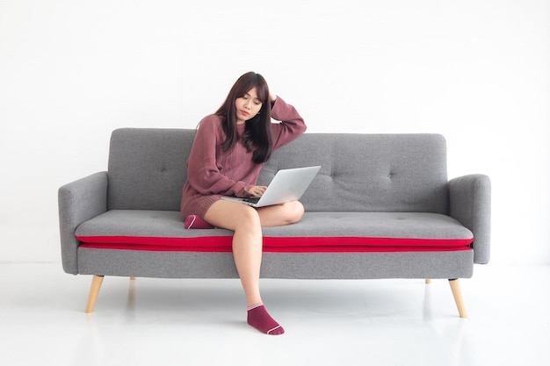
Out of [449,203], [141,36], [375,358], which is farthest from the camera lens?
[141,36]

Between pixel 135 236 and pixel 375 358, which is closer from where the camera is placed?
pixel 375 358

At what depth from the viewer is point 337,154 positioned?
137 inches

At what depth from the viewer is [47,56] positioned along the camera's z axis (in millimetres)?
4109

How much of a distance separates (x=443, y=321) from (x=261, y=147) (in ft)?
3.89

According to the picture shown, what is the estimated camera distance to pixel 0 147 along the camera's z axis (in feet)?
13.6

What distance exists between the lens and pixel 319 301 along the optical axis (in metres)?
3.24

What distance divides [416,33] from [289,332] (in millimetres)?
2206

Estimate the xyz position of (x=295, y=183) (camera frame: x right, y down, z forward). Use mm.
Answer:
(92, 4, 2965)

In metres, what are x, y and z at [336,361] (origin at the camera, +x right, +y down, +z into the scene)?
(0.22, 0.64, 2.39)

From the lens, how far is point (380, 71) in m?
4.09

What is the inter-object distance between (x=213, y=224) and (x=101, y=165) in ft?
4.82

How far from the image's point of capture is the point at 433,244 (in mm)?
2871

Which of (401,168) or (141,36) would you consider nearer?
(401,168)

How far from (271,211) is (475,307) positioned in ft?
3.53

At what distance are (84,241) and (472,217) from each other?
1716 millimetres

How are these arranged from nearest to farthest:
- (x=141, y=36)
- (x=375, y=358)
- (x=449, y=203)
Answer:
(x=375, y=358)
(x=449, y=203)
(x=141, y=36)

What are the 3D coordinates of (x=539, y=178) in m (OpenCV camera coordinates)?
(1.65, -0.03, 4.17)

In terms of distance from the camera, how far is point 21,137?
4152 mm

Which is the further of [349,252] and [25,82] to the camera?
[25,82]

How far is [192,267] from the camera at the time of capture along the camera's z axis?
9.43ft

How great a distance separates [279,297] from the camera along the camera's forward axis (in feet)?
10.9

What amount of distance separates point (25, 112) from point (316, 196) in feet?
6.42
